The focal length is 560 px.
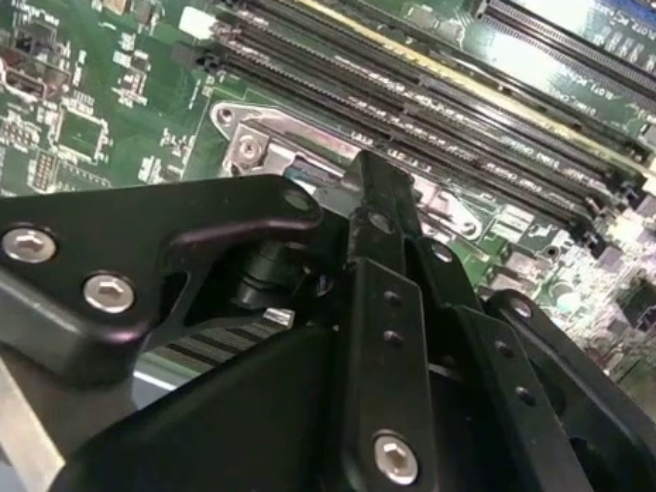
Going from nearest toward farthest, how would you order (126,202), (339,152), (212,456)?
(212,456), (126,202), (339,152)

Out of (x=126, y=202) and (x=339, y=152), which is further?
(x=339, y=152)

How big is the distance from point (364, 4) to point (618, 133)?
93mm

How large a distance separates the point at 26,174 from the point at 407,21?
0.496 ft

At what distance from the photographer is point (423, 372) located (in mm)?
82

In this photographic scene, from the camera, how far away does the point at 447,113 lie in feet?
0.60

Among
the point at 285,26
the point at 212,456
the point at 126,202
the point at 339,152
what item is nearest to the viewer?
the point at 212,456

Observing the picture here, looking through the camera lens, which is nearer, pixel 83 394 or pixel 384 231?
pixel 83 394

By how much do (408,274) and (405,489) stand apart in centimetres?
6.5

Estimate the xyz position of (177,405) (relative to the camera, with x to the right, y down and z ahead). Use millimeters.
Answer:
(-18, 19, 69)

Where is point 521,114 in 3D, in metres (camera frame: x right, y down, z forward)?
(0.064, -0.043, 0.180)

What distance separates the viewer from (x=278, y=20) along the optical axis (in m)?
0.17

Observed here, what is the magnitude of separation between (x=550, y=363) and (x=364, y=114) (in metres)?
0.10

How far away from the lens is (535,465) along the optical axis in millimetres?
74

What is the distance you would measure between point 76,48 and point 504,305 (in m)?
0.16

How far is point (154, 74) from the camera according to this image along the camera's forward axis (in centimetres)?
18.7

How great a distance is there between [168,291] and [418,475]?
5.2cm

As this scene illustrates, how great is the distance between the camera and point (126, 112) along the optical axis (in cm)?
19.5

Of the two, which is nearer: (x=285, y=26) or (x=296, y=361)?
(x=296, y=361)

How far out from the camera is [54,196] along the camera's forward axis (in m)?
0.08

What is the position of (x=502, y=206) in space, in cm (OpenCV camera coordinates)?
(6.2, -1.4, 19.8)

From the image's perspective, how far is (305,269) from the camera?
115 millimetres

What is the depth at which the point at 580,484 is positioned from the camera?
0.07 meters
